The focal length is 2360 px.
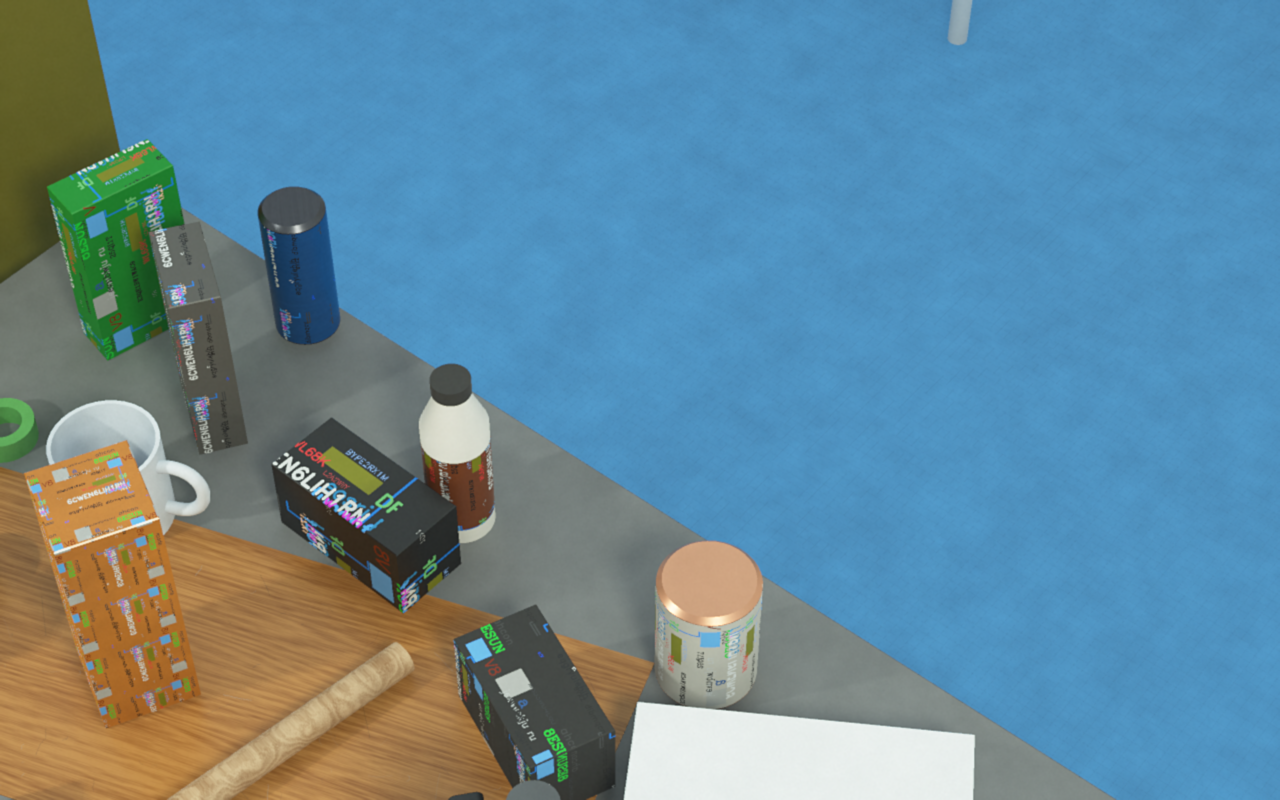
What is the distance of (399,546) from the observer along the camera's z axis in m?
1.699

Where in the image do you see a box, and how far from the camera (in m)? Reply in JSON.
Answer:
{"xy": [115, 582], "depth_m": 1.572}

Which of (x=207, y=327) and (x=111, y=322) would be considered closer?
(x=207, y=327)

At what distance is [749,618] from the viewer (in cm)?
162.5

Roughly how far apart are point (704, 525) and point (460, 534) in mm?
1079

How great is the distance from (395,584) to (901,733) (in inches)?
15.21

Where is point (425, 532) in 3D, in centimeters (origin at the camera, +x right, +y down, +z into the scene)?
(-15.5, 9.6, 170.9)

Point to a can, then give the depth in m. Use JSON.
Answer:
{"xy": [299, 264], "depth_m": 1.853}

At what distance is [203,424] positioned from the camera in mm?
1824

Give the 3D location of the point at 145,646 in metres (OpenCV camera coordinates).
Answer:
(-0.341, 0.170, 1.632)

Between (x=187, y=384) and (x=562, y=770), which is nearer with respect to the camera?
(x=562, y=770)

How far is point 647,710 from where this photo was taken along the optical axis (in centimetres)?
161.5

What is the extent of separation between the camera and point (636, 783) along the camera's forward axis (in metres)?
1.576

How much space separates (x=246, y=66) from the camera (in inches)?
133.65

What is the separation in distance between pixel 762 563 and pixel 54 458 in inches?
47.47

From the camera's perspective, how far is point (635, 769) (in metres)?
1.583

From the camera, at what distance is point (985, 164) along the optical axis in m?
3.264

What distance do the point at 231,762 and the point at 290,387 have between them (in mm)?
372
